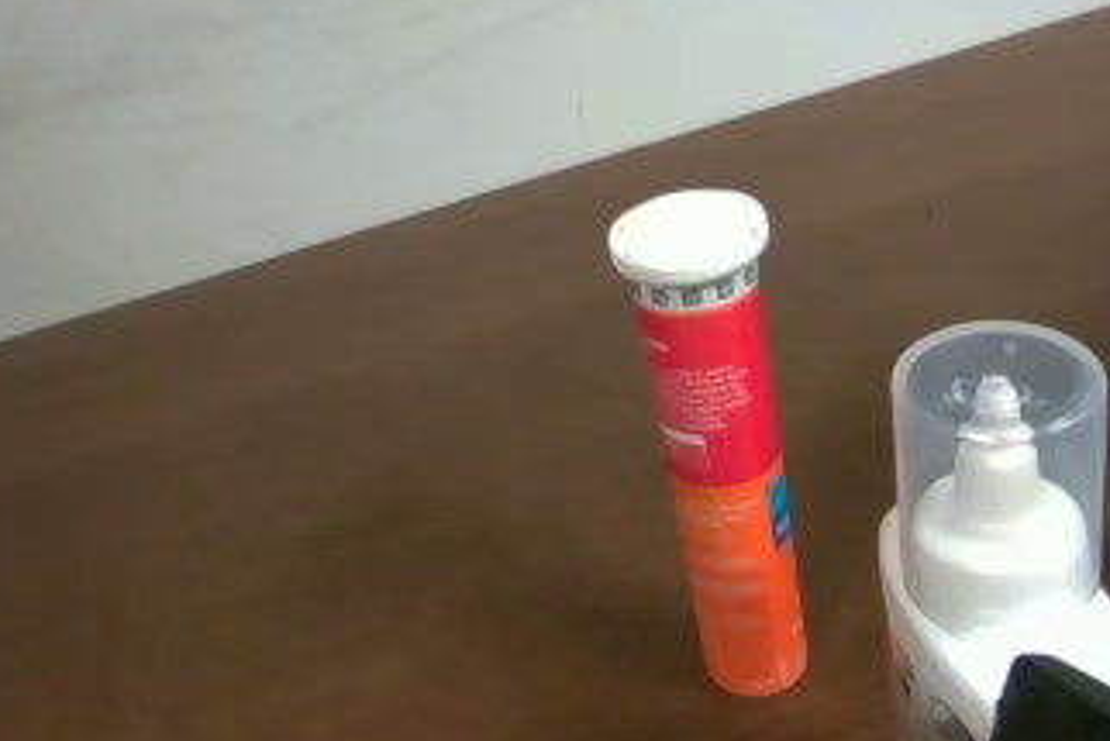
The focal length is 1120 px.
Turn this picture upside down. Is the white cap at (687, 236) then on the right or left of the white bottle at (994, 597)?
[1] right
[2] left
[1]
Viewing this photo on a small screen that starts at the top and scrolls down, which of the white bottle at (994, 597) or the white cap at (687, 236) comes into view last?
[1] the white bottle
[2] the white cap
[1]
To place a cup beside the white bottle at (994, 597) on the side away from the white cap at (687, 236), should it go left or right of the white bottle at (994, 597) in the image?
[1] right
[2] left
[1]
